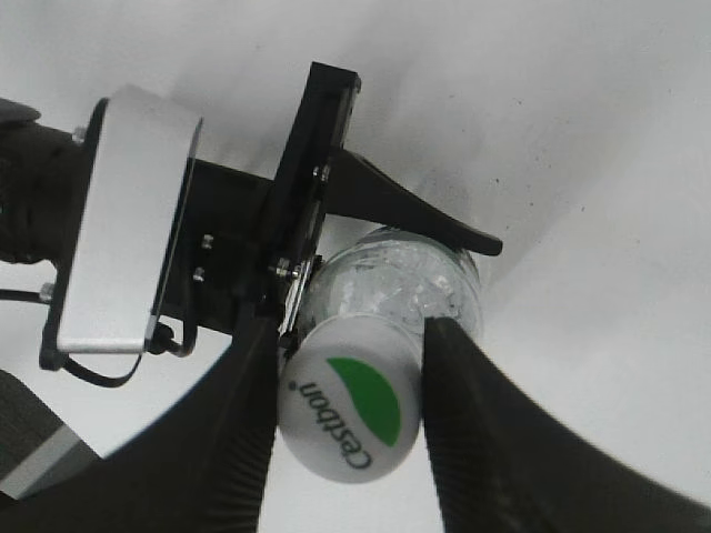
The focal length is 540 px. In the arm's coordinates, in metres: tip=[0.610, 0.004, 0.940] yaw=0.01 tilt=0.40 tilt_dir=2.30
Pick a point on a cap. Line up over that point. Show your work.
Cap: pixel (350, 414)
Going straight down, the gripper lands at: (352, 360)
Error right in the picture ~ 0.003 m
Error up in the picture ~ -0.005 m
Picture right, in the arm's axes = (cos(yaw), sin(yaw)) = (cos(0.01), sin(0.01)) = (1.000, 0.010)
Picture up, in the arm's axes = (-sin(yaw), cos(yaw)) = (-0.010, 1.000)
Move = error right * picture right + error up * picture up = 0.003 * (1.000, 0.010) + (-0.005) * (-0.010, 1.000) = (0.003, -0.005) m
Target = tip + move = (0.610, 0.004) + (0.003, -0.005) = (0.613, -0.001) m
Length of the move = sqrt(0.003**2 + (-0.005)**2) = 0.006 m
Already lined up (within 0.02 m)? 0.006 < 0.02, so yes
